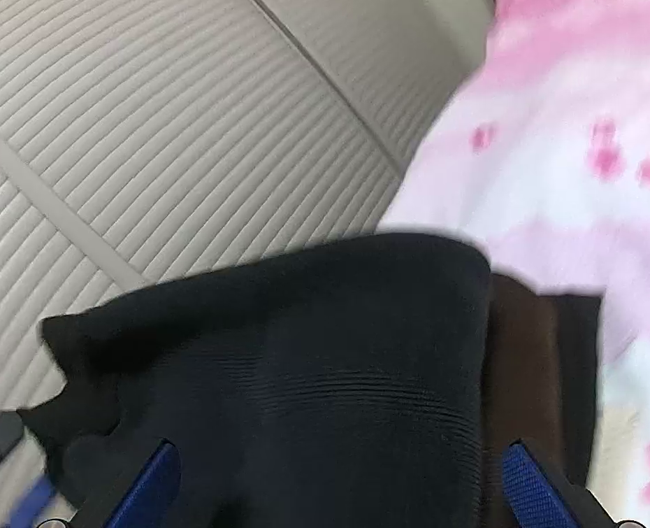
<question>So how far away from us is the spot at pixel (191, 229) in this picture?</question>
<answer>It's roughly 94.9 cm from the lens.</answer>
<question>Say which is more distant from the camera: the spot at pixel (169, 137) or the spot at pixel (344, 225).</question>
<answer>I think the spot at pixel (344, 225).</answer>
<question>Is the spot at pixel (360, 35) nearer the camera than the spot at pixel (196, 17) is?</question>
<answer>no</answer>
<question>Straight-line distance, the spot at pixel (280, 82) to the spot at pixel (360, 35)?</question>
<answer>They're about 46.4 cm apart.</answer>
